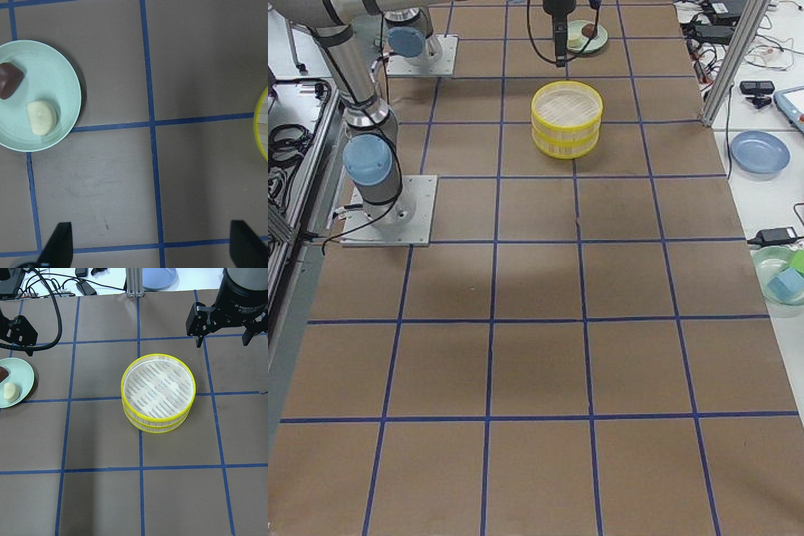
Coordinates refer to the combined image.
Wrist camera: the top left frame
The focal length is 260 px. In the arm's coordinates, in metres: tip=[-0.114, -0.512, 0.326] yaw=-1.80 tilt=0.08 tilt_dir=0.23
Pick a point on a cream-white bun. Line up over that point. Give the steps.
Cream-white bun: at (42, 117)
Going straight down, the gripper lands at: (144, 158)
Gap right in the image ≈ -0.176 m
Gap up in the image ≈ 0.081 m
Image right, in the arm's axes = (cos(yaw), sin(yaw)) = (cos(-1.80), sin(-1.80)) = (-0.227, -0.974)
Image up, in the arm's axes = (-sin(yaw), cos(yaw)) = (0.974, -0.227)
Move = gap right × image right + gap up × image up = -0.176 × (-0.227, -0.974) + 0.081 × (0.974, -0.227) = (0.119, 0.153) m
Goal = tip + move = (-0.114, -0.512) + (0.119, 0.153) = (0.005, -0.359) m
Length of the move = √(0.119² + 0.153²) = 0.194 m
Lined up to begin with (within 0.02 m)? 0.194 ≥ 0.02, so no
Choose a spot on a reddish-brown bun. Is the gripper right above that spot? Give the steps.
Reddish-brown bun: at (5, 80)
Going straight down, the gripper lands at: (144, 158)
Gap right in the image ≈ -0.237 m
Gap up in the image ≈ 0.147 m
Image right, in the arm's axes = (cos(yaw), sin(yaw)) = (cos(-1.80), sin(-1.80)) = (-0.227, -0.974)
Image up, in the arm's axes = (-sin(yaw), cos(yaw)) = (0.974, -0.227)
Move = gap right × image right + gap up × image up = -0.237 × (-0.227, -0.974) + 0.147 × (0.974, -0.227) = (0.197, 0.197) m
Goal = tip + move = (-0.114, -0.512) + (0.197, 0.197) = (0.083, -0.315) m
Length of the move = √(0.197² + 0.197²) = 0.279 m
Lined up (within 0.02 m)? 0.279 ≥ 0.02, so no
